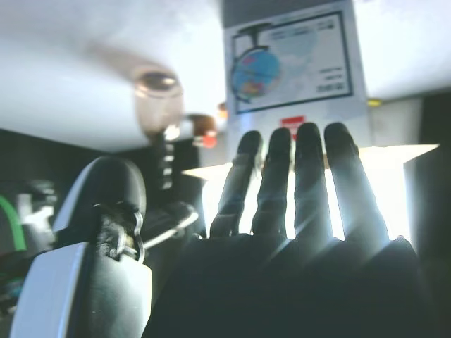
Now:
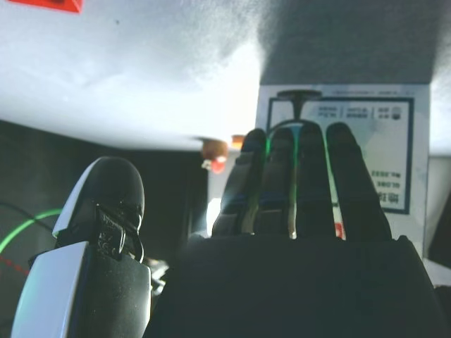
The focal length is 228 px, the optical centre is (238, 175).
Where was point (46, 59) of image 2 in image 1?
[54, 41]
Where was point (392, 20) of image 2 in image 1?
out of view
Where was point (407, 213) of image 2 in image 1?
[352, 94]
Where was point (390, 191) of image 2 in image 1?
[336, 82]
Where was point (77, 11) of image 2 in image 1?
out of view
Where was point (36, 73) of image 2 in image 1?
[43, 61]
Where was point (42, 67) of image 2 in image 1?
[50, 52]
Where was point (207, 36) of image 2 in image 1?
out of view
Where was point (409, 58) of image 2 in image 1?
out of view
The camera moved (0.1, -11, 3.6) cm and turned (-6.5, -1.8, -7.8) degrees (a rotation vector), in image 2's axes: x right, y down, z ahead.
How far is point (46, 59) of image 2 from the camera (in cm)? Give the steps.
Match in image 1: (54, 41)
Lens distortion: too large to triangulate
Depth ≈ 22.6 cm
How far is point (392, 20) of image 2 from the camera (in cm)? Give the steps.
Match in image 1: out of view, so can't triangulate
Depth ≈ 12.5 cm
